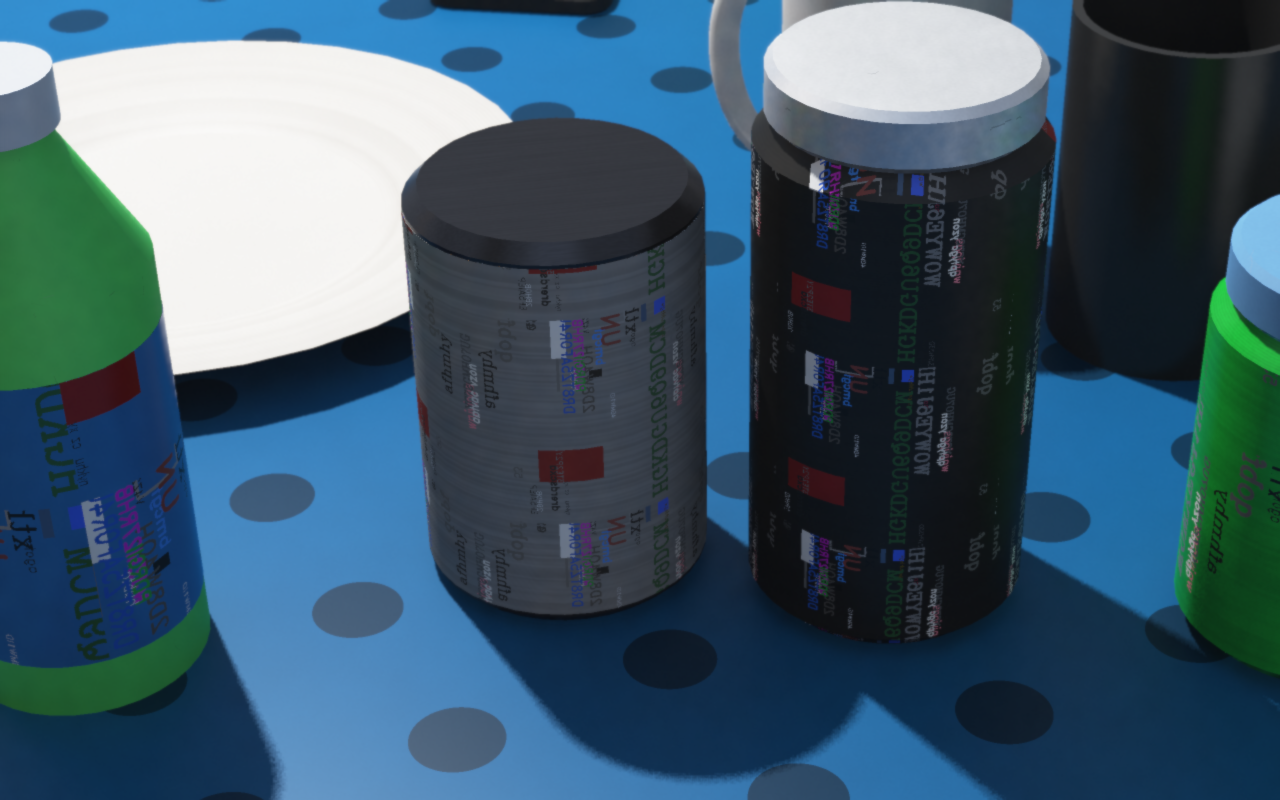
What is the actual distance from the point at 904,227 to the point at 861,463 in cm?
6.4

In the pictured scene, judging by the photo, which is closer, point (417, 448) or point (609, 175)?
point (609, 175)

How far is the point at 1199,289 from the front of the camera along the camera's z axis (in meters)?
0.661

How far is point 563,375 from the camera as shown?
54.3cm

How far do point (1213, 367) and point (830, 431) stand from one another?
0.298ft

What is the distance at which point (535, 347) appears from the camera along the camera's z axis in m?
0.539

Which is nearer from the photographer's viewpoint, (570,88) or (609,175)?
(609,175)

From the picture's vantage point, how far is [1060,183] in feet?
2.225

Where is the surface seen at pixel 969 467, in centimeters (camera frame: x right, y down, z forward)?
(7.8, 1.6, 54.5)

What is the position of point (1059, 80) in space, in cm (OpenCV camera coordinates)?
(15.6, -11.9, 85.6)

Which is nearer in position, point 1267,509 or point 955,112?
point 955,112

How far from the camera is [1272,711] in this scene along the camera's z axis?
0.552 metres

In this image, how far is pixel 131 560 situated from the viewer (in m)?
0.544

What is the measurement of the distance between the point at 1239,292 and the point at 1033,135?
0.201 ft

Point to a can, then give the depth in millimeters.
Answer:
(560, 363), 541 millimeters

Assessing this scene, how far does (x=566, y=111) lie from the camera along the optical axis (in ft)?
2.761

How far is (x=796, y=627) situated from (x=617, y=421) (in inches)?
2.97

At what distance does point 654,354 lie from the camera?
1.804 ft
